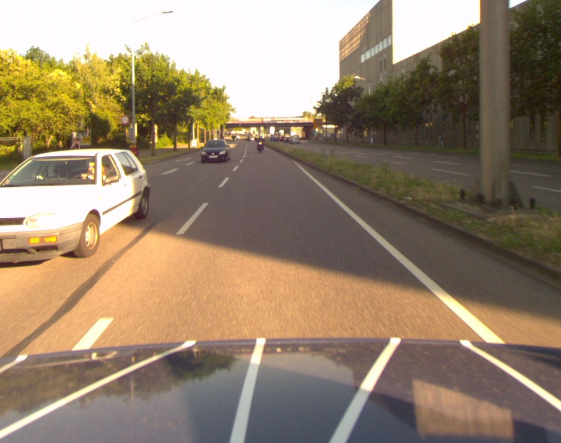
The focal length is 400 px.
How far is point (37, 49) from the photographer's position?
65960 mm

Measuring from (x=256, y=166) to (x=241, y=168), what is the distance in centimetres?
115

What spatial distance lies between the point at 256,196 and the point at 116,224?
509cm

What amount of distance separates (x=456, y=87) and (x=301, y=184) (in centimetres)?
2565

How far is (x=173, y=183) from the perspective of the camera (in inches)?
582

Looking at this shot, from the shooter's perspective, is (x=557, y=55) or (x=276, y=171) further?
(x=557, y=55)

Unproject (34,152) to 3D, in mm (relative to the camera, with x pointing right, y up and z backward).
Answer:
(-19120, 5208, -29455)

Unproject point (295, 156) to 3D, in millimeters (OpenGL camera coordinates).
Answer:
(900, 4137, -25185)

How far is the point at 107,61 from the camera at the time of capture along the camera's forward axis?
62200mm

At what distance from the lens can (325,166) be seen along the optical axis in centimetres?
1637

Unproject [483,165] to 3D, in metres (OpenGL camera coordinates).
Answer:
(3.09, 0.88, -6.22)

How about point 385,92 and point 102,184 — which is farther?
point 385,92

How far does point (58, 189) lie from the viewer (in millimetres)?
6661

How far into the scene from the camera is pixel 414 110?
40.8m

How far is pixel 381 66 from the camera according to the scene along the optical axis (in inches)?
2825

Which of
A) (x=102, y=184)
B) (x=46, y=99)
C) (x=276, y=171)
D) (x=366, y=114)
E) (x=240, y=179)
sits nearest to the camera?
(x=102, y=184)

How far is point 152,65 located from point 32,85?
9.05 metres

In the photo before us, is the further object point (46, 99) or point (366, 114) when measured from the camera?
point (366, 114)

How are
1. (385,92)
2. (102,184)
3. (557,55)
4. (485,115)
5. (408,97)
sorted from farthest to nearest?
1. (385,92)
2. (408,97)
3. (557,55)
4. (102,184)
5. (485,115)

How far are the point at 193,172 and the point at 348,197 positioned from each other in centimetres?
1054

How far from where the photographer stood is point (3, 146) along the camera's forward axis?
2635 cm

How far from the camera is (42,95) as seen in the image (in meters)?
28.3

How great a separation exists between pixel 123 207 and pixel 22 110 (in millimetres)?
26464
